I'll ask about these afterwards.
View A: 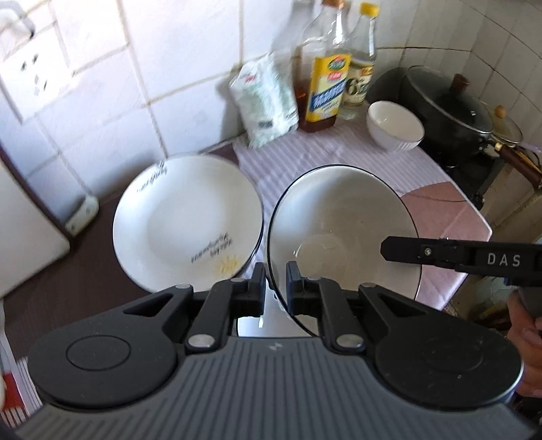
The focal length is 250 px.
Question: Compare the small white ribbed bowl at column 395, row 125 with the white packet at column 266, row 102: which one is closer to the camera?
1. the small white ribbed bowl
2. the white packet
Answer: 2

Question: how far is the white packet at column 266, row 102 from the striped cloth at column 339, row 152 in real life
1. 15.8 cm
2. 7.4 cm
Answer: 1

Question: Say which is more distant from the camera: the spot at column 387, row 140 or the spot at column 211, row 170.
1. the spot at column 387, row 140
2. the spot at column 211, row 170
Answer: 1

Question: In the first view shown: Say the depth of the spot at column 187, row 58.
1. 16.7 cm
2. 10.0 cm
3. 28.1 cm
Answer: 3

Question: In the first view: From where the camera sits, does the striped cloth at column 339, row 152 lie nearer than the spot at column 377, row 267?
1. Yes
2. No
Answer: 2

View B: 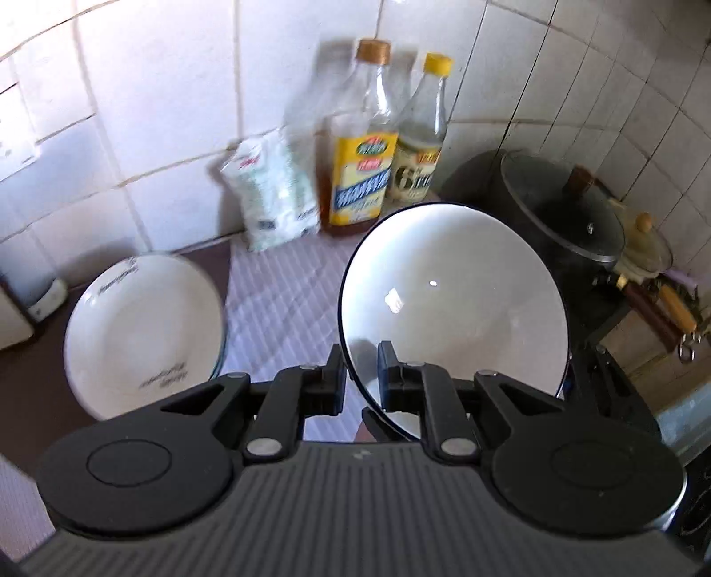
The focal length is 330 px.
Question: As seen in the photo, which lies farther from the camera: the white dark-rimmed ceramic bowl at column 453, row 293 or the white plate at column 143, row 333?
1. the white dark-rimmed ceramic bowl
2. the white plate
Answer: 2

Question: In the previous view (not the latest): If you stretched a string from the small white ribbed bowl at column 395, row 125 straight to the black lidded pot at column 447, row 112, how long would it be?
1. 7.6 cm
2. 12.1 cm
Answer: 2

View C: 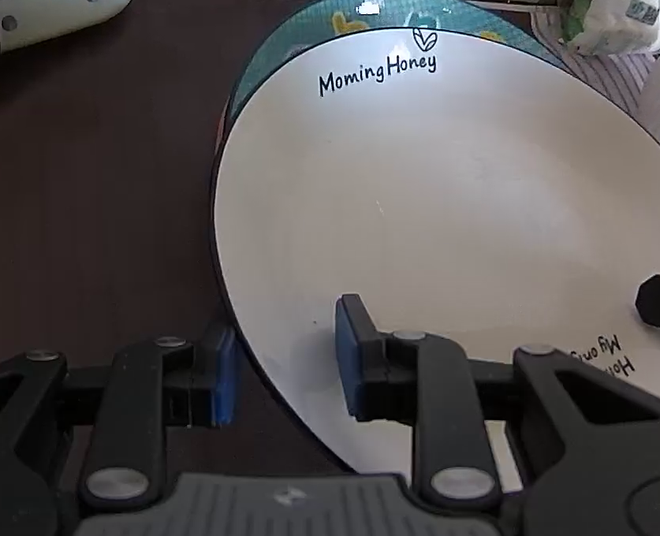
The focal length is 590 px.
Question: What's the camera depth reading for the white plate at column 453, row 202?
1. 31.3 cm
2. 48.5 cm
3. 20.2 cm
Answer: 3

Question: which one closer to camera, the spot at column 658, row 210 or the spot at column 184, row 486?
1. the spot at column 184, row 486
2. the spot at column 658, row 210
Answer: 1

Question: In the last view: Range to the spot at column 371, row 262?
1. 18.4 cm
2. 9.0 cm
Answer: 1

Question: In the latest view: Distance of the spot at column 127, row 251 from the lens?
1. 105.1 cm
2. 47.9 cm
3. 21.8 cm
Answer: 3

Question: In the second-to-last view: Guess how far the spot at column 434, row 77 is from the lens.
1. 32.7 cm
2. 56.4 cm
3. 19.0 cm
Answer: 1

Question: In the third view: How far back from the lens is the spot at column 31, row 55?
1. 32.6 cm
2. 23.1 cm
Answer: 2

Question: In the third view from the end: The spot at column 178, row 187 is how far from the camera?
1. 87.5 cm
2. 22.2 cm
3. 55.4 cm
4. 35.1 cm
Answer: 4

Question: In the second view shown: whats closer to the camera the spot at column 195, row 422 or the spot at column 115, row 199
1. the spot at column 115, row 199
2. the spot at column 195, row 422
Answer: 2

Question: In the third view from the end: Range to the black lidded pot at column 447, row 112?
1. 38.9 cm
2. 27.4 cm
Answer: 1

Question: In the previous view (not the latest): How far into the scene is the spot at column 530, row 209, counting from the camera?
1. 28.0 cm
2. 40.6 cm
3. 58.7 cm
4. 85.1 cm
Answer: 2

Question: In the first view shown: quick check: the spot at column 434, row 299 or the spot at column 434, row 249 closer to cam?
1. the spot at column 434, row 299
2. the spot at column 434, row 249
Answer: 2

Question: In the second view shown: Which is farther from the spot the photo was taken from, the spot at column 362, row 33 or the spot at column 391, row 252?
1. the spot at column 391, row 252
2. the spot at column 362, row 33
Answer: 2

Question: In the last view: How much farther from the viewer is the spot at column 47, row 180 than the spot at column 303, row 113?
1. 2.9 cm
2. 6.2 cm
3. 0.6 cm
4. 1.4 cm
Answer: 1

